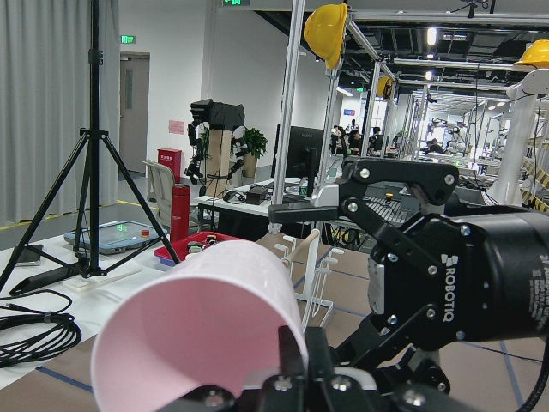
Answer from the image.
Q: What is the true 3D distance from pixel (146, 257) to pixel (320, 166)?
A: Approximately 1.04m
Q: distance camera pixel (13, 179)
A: Approximately 3.61m
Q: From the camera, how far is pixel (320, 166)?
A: Approximately 2.02m
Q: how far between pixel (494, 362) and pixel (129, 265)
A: Approximately 1.00m
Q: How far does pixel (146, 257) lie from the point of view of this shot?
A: Approximately 1.31m
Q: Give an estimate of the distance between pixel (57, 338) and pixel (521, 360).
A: Approximately 0.94m
